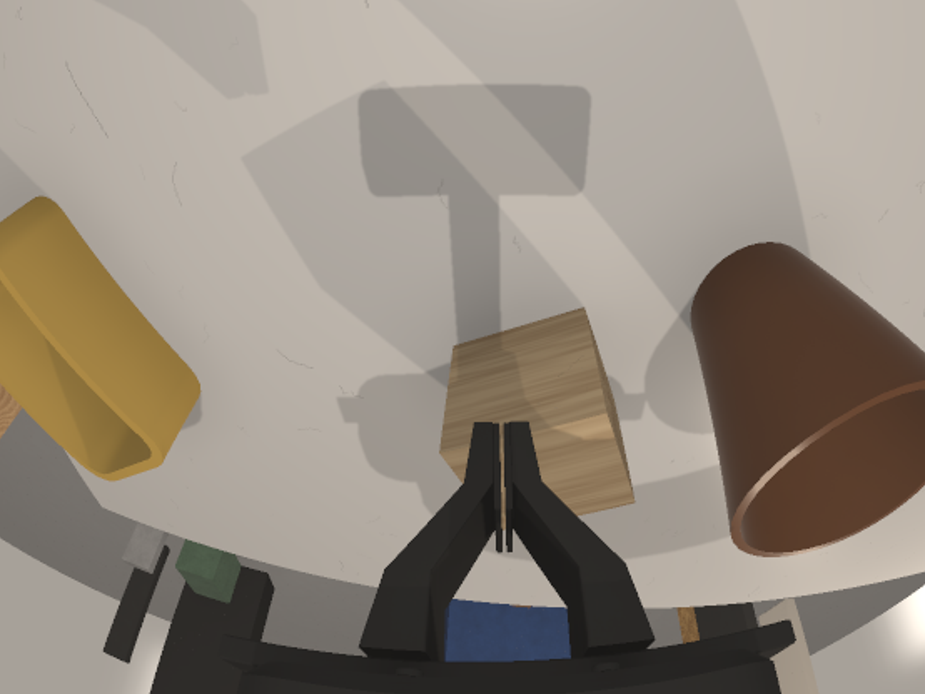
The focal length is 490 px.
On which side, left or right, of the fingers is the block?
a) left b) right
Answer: b)
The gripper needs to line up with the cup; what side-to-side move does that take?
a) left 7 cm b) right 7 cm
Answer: b)
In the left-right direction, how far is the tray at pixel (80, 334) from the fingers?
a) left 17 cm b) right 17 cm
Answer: a)
